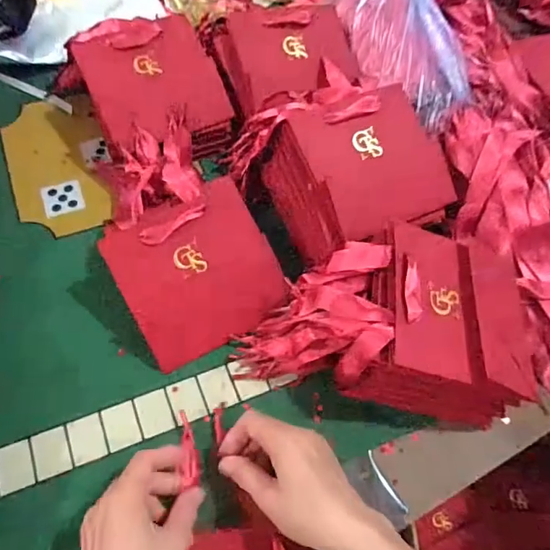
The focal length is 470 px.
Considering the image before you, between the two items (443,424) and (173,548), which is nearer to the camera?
(173,548)

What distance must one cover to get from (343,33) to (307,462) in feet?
1.634

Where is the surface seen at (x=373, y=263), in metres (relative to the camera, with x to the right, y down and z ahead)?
(0.087, -0.010, 0.423)

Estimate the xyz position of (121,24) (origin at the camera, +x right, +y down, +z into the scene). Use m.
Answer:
(-0.179, -0.291, 0.542)

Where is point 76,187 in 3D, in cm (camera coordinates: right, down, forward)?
(-23.3, -10.3, 54.1)

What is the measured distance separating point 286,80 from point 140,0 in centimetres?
29.3

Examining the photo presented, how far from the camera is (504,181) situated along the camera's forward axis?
0.508 m

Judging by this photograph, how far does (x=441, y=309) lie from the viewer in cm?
40.4

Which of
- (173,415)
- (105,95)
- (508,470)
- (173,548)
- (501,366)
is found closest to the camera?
(173,548)

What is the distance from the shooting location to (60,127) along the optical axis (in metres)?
0.581

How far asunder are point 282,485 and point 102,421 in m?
0.183

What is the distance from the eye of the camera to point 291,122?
1.553ft

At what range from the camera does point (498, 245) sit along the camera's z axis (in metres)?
0.514

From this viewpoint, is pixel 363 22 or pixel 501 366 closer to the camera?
pixel 501 366

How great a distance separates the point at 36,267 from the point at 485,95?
1.787ft

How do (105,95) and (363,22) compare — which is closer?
(105,95)

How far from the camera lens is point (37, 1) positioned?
0.653 metres

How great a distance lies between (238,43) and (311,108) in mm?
139

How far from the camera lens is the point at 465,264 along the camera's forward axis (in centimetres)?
42.7

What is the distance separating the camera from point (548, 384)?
454mm

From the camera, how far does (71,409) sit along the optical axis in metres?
0.438

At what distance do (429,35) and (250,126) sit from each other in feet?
0.766

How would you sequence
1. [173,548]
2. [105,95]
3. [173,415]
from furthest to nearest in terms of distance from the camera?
[105,95] → [173,415] → [173,548]
